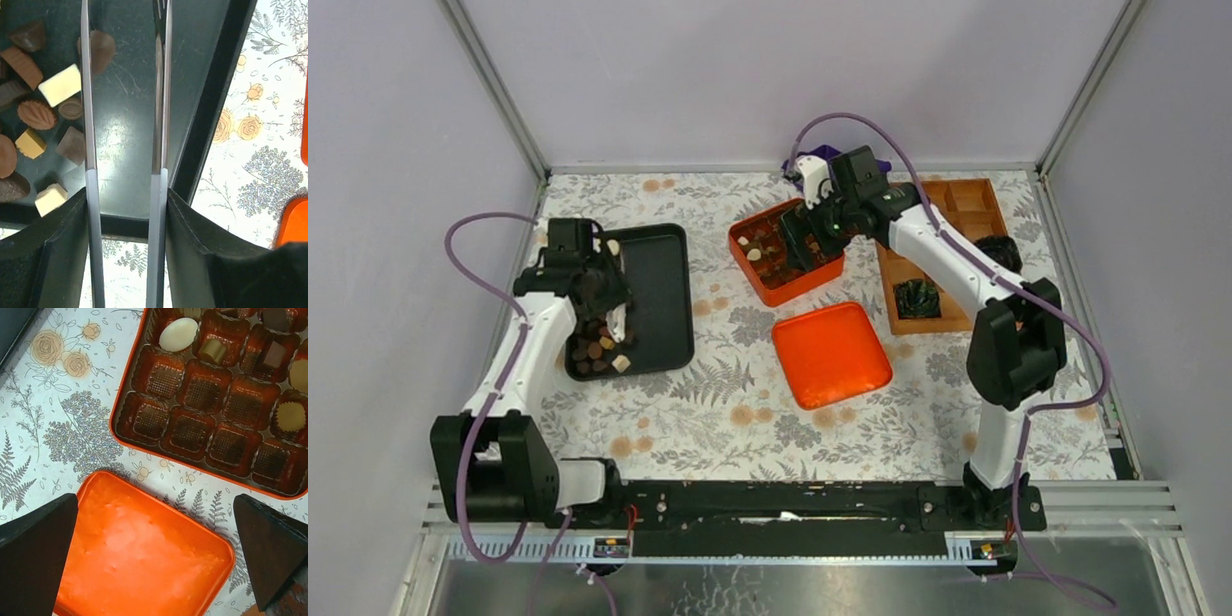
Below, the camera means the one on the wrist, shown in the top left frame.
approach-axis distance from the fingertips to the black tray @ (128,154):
101 mm
